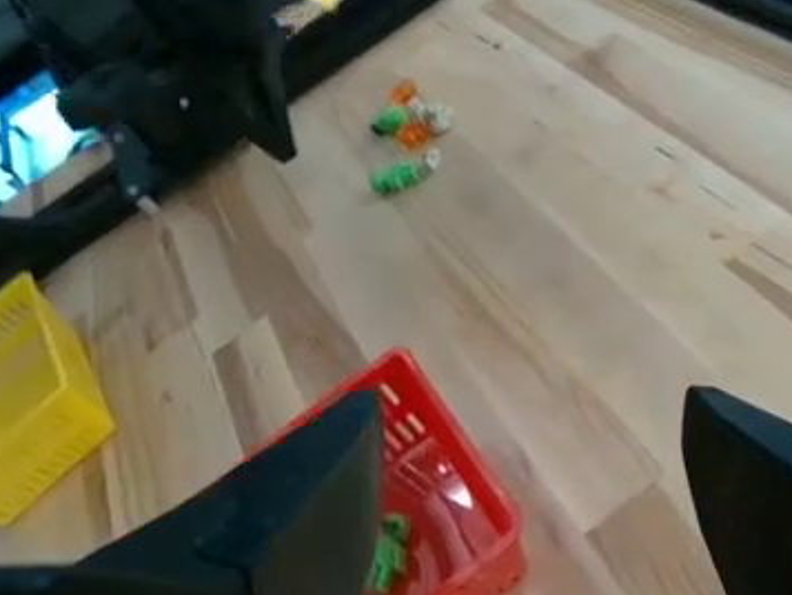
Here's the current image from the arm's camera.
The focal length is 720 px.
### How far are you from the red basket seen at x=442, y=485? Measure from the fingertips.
24.2 centimeters

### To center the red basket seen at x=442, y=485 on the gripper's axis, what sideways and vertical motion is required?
left 2.7 centimeters and down 14.8 centimeters

